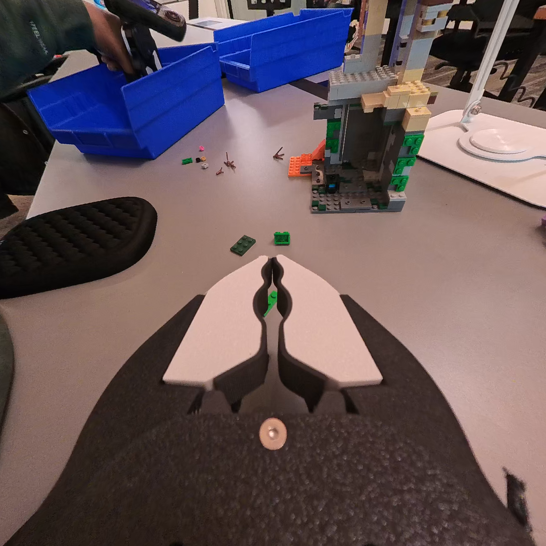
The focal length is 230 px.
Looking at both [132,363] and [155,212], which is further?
[155,212]

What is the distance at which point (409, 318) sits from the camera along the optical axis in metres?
0.17

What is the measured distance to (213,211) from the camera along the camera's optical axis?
0.29m

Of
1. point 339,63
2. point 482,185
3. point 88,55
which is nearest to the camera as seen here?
point 482,185

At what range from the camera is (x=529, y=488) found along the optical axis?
0.12m

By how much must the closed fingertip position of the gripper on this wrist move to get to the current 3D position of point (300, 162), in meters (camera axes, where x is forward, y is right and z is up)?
(0.187, 0.039, 0.151)

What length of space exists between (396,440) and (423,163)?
353 mm

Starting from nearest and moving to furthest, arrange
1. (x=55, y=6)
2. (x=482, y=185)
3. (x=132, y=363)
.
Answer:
(x=132, y=363) → (x=482, y=185) → (x=55, y=6)

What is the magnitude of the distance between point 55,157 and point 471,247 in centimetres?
69.2

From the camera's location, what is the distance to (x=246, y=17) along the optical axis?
4.04 metres

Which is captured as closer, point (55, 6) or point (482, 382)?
point (482, 382)

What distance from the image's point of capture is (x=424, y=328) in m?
0.17

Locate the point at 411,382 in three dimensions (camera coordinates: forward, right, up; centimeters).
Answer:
(6.3, 3.8, -3.0)

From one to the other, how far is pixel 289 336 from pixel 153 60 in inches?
25.24

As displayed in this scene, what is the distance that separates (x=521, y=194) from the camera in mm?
238

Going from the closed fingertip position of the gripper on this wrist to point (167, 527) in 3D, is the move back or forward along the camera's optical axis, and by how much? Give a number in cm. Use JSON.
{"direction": "back", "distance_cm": 10.6}

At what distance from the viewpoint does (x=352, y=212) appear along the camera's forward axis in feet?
0.84

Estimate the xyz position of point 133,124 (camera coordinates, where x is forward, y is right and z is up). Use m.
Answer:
(0.343, -0.209, 0.222)

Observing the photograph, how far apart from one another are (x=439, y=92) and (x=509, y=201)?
1.129 feet

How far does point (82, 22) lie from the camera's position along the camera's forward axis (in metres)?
0.35

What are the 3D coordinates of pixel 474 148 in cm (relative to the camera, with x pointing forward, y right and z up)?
(29.2, 25.7, 15.9)

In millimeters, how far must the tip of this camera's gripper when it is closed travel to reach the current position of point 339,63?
751

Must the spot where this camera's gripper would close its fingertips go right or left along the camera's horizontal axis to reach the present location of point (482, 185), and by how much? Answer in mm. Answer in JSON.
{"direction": "right", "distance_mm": 238}

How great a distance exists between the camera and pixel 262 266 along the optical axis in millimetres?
115

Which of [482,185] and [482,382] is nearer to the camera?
[482,382]

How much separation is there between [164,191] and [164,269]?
0.506 feet

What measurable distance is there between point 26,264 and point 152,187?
6.91 inches
